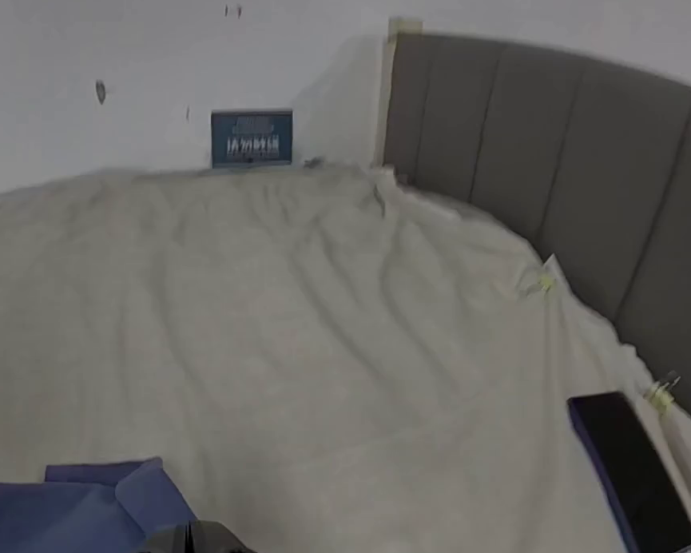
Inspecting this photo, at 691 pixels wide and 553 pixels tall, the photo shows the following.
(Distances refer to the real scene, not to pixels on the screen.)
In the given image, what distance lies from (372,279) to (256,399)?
0.735 feet

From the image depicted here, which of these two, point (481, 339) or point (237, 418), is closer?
point (237, 418)

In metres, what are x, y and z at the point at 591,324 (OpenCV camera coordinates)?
(0.275, 0.043, 0.466)

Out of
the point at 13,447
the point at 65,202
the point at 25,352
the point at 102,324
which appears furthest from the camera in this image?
the point at 65,202

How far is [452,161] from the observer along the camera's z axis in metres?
0.75

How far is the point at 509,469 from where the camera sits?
31.5cm

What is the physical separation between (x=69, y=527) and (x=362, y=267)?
414 millimetres

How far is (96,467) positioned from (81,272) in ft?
0.97

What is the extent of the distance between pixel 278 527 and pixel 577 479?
236 millimetres

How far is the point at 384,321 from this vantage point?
1.473 feet

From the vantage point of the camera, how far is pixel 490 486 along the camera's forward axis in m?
0.30

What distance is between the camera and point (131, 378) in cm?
32.9

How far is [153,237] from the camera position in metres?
0.56

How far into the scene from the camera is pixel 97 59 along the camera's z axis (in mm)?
741

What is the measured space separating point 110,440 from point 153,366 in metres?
0.08

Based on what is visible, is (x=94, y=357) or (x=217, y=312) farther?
(x=217, y=312)

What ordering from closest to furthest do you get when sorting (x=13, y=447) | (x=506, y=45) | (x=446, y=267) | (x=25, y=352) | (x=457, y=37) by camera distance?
(x=13, y=447), (x=25, y=352), (x=446, y=267), (x=506, y=45), (x=457, y=37)

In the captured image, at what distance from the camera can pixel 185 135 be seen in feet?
2.92

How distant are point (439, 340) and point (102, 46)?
806 mm

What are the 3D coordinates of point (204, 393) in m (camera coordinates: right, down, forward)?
(-0.107, 0.091, 0.331)

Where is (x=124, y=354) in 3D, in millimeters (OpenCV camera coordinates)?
(-189, 66, 353)

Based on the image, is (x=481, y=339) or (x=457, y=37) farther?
(x=457, y=37)

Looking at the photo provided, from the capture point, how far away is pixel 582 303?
1.681 ft
